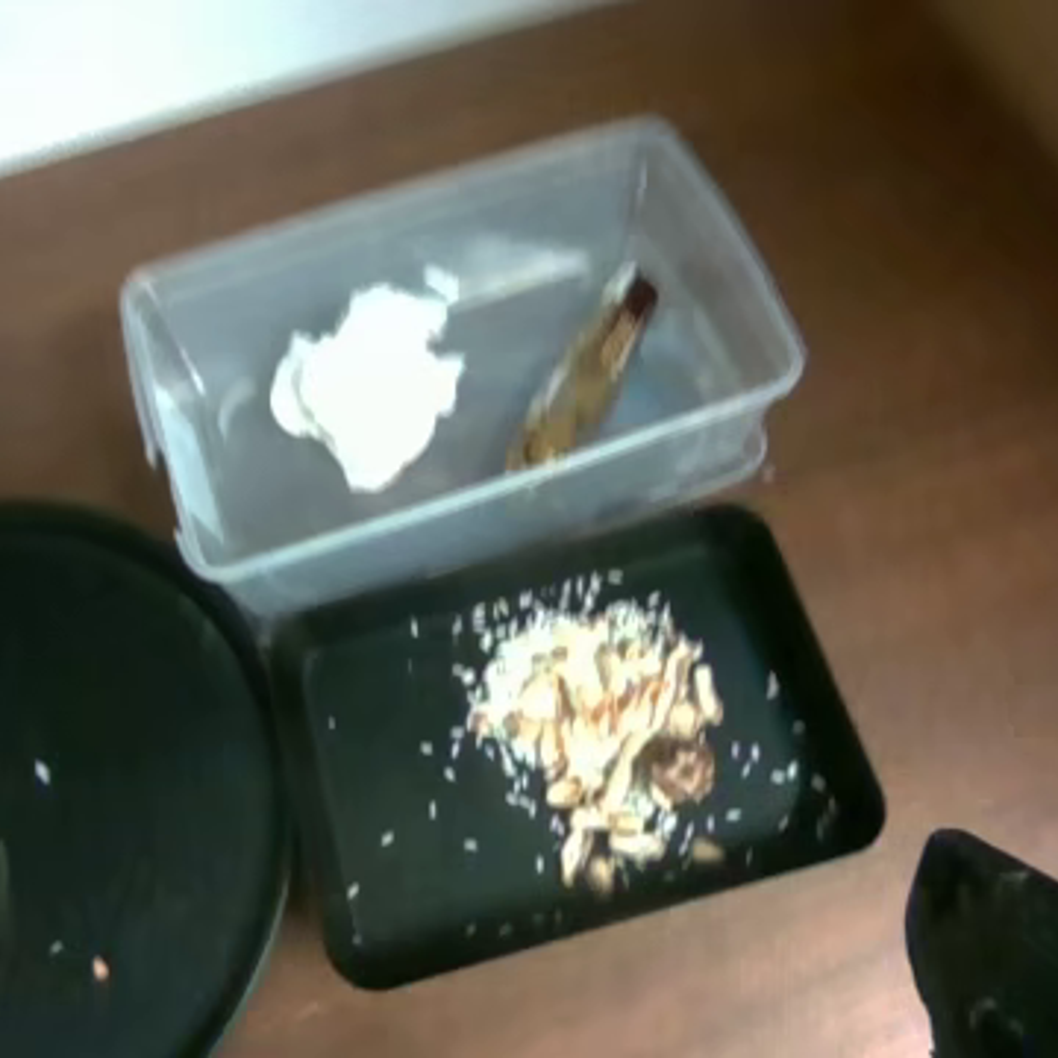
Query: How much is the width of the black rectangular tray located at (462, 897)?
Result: It's about 194 mm across.
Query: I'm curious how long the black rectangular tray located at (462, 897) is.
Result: About 277 mm.
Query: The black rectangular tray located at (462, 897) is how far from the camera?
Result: About 473 mm from the camera.
